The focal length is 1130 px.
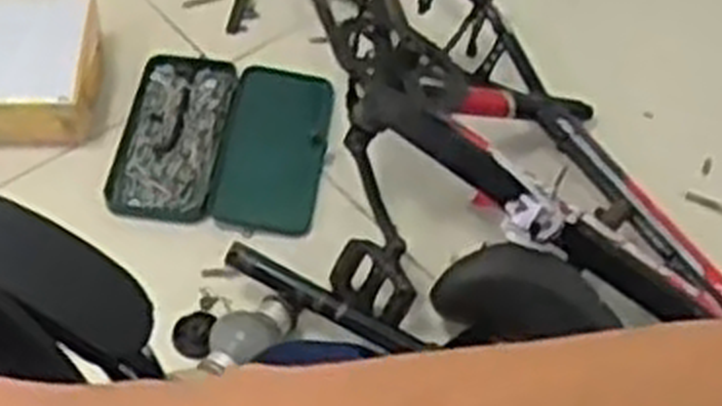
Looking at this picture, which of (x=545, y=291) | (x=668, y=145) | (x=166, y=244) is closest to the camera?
(x=545, y=291)

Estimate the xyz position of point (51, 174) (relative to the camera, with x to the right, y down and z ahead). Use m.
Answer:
(-0.366, -0.033, 1.320)

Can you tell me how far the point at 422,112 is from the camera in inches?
47.20

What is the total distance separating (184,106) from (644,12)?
0.668 m

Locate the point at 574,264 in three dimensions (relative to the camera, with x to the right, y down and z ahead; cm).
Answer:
(21.6, 6.2, 117.8)

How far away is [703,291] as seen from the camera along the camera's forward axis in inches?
47.59

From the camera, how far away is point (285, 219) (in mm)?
1299

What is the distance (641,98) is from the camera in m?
1.542

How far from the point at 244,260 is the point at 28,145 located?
1.092 feet

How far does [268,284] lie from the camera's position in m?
1.195

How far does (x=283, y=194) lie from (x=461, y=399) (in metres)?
0.943

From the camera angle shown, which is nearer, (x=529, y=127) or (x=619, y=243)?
(x=619, y=243)

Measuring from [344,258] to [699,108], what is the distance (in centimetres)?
54.4

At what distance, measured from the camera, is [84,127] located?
133.7cm

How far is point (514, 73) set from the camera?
1.416 metres

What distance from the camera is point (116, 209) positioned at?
1292 mm

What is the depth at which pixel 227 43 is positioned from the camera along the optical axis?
148.0cm

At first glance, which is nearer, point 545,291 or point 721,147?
point 545,291

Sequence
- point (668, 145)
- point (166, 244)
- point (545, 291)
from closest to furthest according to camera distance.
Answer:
point (545, 291) < point (166, 244) < point (668, 145)

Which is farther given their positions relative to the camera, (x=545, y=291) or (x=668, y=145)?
(x=668, y=145)

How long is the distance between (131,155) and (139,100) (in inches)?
3.36

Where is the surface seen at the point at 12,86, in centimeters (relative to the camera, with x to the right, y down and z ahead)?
(-44.1, -14.7, 140.4)

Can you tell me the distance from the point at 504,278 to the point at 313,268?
0.233m
